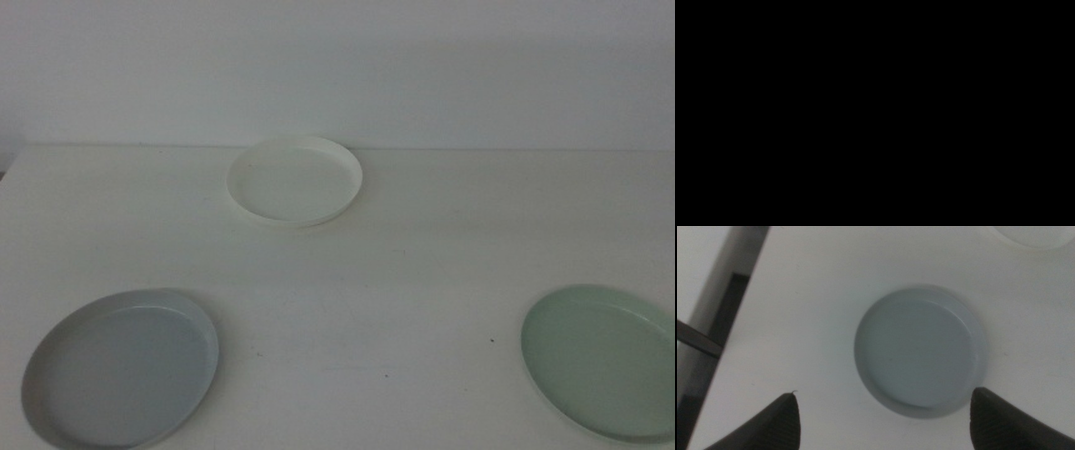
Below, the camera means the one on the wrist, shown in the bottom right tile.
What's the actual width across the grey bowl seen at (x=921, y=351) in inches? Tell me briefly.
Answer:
7 inches or so.
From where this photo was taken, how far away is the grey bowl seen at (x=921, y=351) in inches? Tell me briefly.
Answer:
16 inches.
